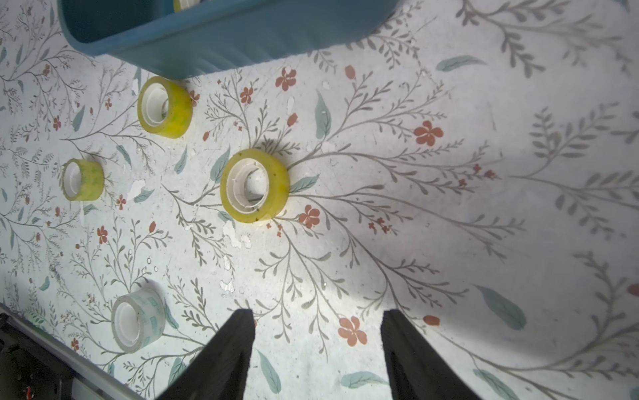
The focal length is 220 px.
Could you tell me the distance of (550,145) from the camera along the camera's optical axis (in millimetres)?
112

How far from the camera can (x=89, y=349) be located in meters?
0.250

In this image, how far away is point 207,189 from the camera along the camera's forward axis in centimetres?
19.3

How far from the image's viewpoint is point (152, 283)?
0.215 metres

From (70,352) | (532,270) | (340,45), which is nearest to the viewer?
(532,270)

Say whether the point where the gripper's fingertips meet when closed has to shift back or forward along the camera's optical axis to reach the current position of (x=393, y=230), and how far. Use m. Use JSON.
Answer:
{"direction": "forward", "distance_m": 0.042}

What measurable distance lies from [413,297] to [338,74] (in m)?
0.141

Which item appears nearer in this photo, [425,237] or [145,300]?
[425,237]

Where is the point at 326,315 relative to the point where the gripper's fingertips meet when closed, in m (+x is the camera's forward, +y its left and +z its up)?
(0.056, -0.007, -0.024)

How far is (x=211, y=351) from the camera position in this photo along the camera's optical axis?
7.0 cm

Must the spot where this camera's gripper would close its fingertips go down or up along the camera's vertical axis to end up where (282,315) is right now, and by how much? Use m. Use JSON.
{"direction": "down", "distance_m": 0.030}

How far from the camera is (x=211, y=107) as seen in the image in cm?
19.4

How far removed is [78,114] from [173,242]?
215 mm

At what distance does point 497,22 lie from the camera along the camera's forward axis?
121 mm

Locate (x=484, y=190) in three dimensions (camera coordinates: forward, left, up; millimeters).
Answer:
(121, -91, 3)

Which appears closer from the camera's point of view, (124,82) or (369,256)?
(369,256)

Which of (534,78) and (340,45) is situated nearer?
(534,78)

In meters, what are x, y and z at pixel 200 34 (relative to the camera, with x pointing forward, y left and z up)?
(0.127, 0.066, 0.086)

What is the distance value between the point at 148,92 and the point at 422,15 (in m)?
0.223

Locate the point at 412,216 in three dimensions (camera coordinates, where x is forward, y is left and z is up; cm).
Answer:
(13.4, -5.8, -1.1)

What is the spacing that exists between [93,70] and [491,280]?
1.390ft

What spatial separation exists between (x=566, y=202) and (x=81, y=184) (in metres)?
0.390

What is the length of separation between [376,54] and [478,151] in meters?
0.082

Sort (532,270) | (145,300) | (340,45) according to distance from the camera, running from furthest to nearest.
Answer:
1. (145,300)
2. (340,45)
3. (532,270)

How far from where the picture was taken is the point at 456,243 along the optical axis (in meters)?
0.125

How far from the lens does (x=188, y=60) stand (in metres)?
0.161

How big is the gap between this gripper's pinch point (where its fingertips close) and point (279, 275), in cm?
7.6
